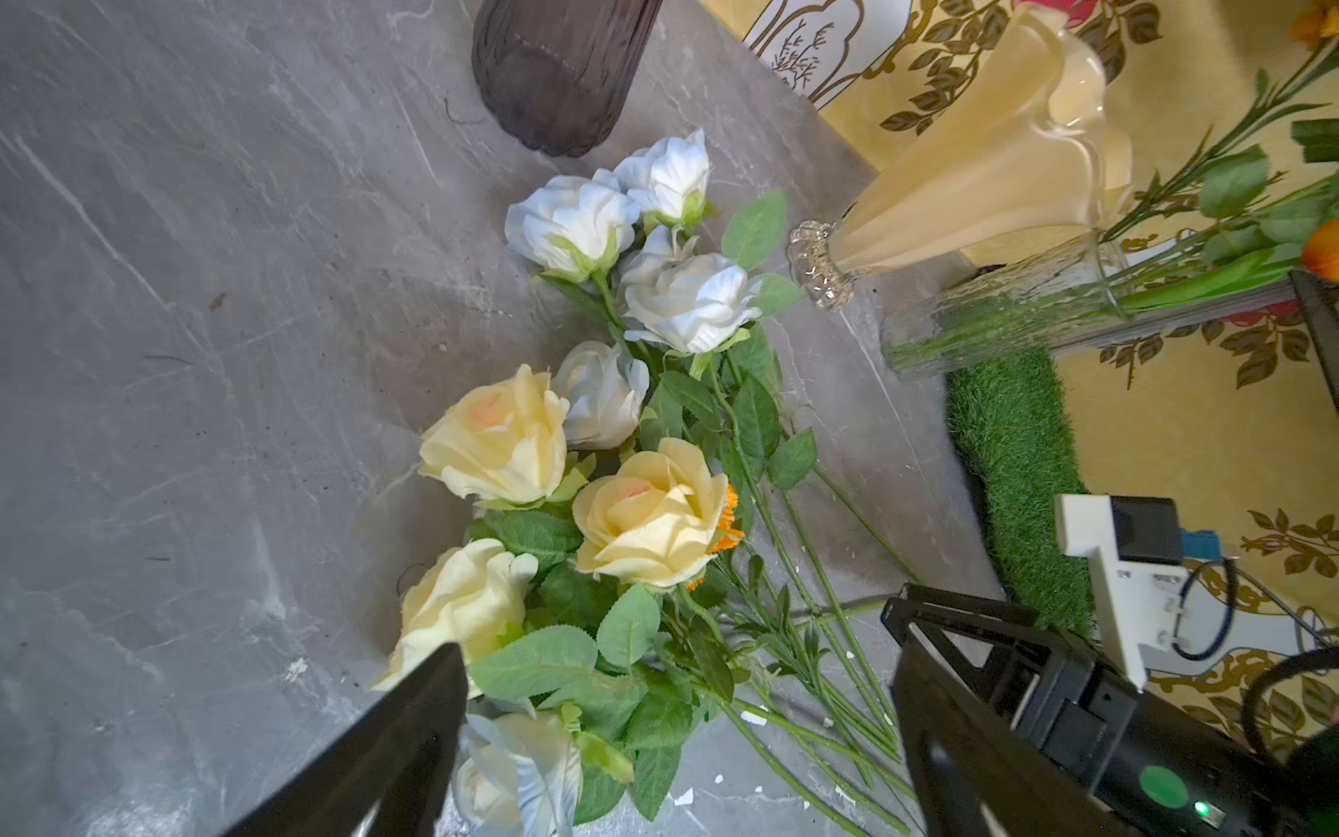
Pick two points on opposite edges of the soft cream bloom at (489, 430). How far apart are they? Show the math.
Actual size ≈ 5.7 cm
Edges: (434, 424), (565, 439)
Size in pixels = √((565 - 434)² + (439 - 424)²) = 132 px
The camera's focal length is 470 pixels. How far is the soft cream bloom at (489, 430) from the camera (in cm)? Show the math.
Distance from the camera = focal length · actual size / size in pixels = 470 · 5.7 / 132 = 20.3 cm
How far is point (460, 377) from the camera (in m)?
0.281
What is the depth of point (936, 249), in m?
0.380
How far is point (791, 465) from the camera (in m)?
0.362
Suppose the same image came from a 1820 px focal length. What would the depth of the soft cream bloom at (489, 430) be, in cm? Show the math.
Distance from the camera = focal length · actual size / size in pixels = 1820 · 5.7 / 132 = 78.6 cm
